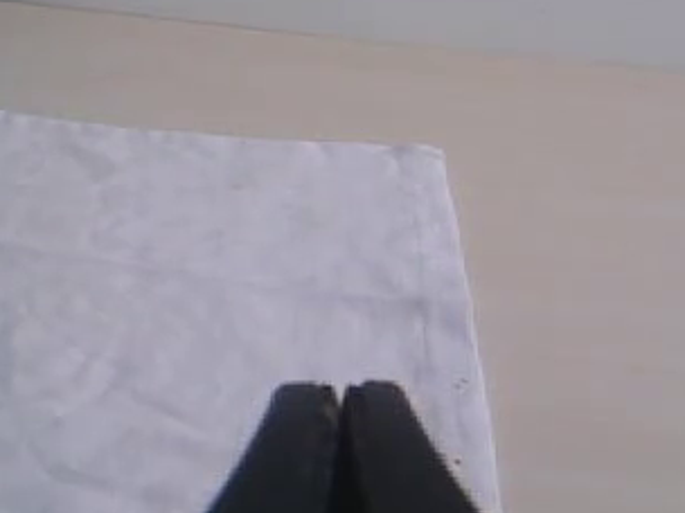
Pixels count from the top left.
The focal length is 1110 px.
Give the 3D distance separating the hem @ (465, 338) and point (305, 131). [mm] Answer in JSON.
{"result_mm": 173}
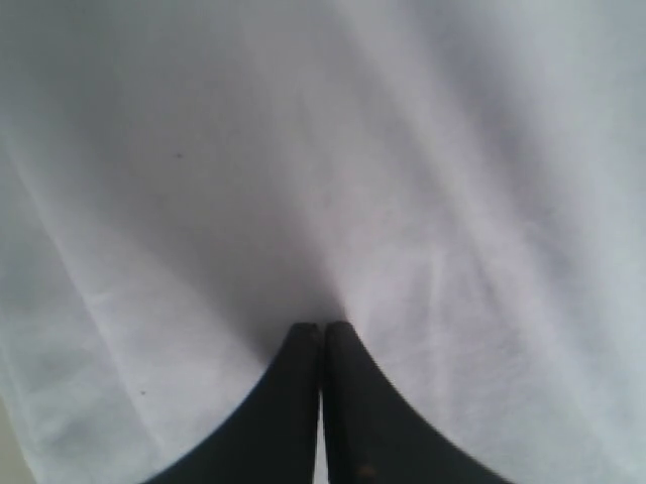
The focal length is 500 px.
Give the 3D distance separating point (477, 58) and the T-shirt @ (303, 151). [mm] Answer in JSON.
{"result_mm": 44}
